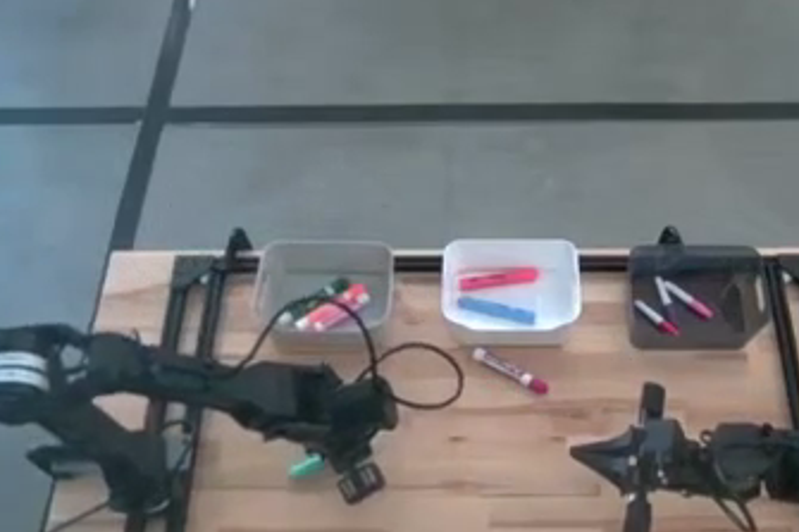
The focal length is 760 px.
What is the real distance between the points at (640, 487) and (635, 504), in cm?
2.9
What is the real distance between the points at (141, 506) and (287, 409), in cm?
29.0
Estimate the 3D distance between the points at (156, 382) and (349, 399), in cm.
21.0
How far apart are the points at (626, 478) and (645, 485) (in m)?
0.024
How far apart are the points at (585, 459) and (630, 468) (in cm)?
5.4
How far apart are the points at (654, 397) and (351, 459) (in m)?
0.385
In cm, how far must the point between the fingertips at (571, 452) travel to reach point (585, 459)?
2.2
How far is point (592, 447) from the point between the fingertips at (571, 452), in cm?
2.7
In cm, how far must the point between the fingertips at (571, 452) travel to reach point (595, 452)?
2.8
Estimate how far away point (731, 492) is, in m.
0.850
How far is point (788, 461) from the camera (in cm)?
83.9
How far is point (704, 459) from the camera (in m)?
0.856
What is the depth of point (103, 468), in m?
0.876
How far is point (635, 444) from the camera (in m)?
0.884
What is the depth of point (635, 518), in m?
0.831
